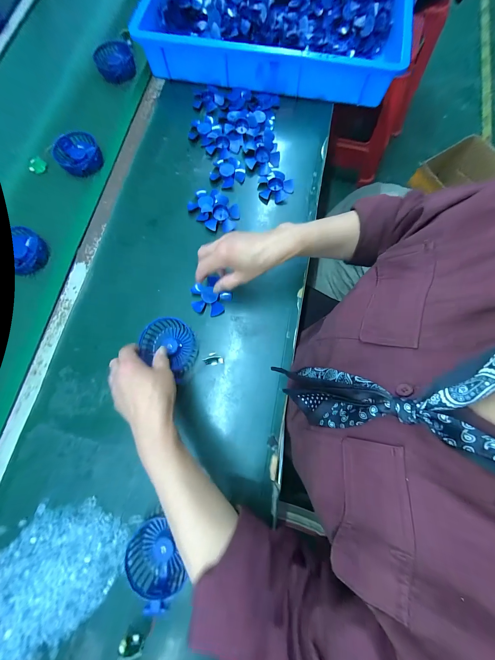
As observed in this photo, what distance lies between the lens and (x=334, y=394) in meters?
0.231

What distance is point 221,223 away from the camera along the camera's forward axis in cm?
44.9

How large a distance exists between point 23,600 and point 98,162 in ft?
2.397

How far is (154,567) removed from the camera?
317mm

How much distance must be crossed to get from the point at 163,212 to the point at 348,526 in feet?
1.781

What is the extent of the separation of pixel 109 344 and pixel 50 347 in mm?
96

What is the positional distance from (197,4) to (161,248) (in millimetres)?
576

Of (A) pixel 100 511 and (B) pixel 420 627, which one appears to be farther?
(A) pixel 100 511

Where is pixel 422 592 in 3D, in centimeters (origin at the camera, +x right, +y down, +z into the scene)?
(10.8, 16.2, 14.3)

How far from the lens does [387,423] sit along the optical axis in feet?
0.676

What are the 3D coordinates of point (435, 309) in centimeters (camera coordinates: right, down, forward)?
(16.2, -1.8, 19.9)

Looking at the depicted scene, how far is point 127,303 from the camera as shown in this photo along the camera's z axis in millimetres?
423

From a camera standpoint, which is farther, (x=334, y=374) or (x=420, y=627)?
(x=334, y=374)

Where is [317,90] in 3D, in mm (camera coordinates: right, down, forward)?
(152, -519, 502)

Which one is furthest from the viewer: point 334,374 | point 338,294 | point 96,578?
point 338,294

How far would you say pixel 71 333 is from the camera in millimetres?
408

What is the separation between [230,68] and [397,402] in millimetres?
701

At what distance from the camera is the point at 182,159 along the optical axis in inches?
19.44

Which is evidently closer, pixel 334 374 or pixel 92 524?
pixel 334 374

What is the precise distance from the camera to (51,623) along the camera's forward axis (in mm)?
298

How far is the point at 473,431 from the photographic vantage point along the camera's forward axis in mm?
140

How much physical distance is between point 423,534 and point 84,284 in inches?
21.54

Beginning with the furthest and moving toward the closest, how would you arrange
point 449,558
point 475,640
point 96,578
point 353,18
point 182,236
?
point 353,18 → point 182,236 → point 96,578 → point 449,558 → point 475,640
